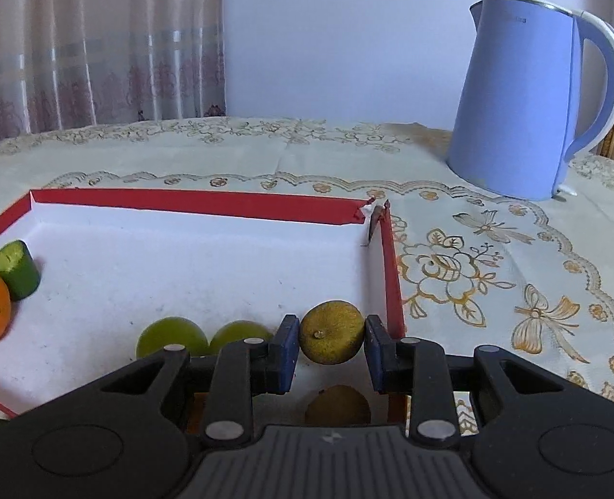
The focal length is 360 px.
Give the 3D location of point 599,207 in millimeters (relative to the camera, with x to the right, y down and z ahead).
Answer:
(366, -50, 342)

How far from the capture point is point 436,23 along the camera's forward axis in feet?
2.571

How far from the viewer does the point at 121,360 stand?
17.0 centimetres

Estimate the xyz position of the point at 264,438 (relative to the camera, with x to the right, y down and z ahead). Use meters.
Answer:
(-0.008, 0.032, 0.056)

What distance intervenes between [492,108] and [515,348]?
27.1 cm

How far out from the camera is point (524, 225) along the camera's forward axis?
29.9cm

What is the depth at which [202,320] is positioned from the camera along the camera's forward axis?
0.197 meters

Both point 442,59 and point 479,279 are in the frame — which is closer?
point 479,279

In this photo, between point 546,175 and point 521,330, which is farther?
point 546,175

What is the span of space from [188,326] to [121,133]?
0.479m

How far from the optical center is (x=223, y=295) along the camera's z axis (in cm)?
21.4

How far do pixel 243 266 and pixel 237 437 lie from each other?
0.602 ft

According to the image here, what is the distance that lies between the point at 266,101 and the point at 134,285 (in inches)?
42.20

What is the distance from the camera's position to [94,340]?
0.583ft

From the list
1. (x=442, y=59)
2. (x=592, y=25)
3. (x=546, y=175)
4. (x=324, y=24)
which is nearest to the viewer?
(x=592, y=25)

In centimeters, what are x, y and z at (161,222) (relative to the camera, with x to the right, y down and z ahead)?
(-11.3, -2.0, 26.3)

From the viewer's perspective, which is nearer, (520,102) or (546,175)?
(520,102)

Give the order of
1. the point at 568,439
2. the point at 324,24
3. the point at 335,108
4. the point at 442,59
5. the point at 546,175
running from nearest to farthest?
the point at 568,439 < the point at 546,175 < the point at 442,59 < the point at 324,24 < the point at 335,108

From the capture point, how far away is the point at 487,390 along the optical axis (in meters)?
0.071

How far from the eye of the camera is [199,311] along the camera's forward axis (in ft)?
0.666

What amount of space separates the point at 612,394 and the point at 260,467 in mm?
213

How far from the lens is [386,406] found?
5.78 inches

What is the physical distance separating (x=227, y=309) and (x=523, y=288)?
0.658ft
